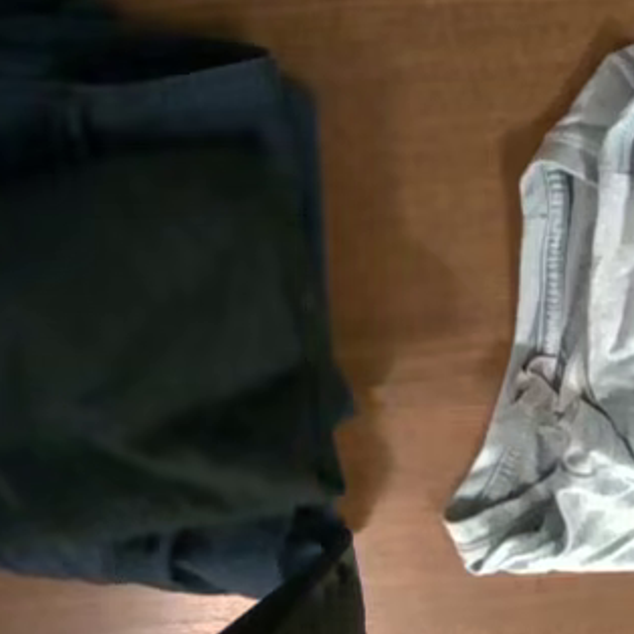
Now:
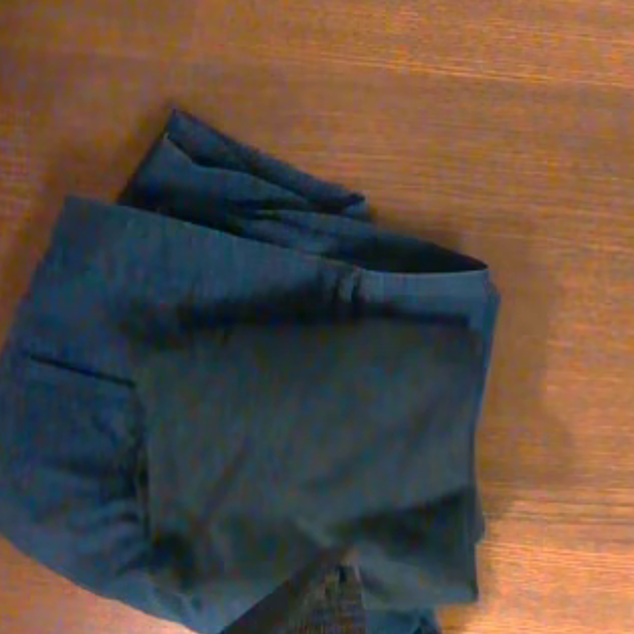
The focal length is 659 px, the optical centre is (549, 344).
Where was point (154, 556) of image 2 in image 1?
out of view
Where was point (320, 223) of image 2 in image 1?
[27, 31]
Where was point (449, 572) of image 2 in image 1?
[293, 464]
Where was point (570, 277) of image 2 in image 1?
[404, 53]
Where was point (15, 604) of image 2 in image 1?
out of view
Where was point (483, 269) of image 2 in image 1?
[259, 58]
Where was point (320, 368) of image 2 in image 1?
[53, 239]
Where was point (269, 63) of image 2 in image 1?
out of view
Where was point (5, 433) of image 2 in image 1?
out of view
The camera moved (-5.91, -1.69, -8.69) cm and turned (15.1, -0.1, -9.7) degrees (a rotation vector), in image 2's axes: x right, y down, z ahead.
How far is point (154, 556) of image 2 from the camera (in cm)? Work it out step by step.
In image 1: out of view, so can't triangulate
Estimated depth: about 32.3 cm
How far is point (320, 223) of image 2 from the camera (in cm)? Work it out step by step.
In image 1: (27, 31)
Lens distortion: too large to triangulate
Estimated depth: about 37.5 cm
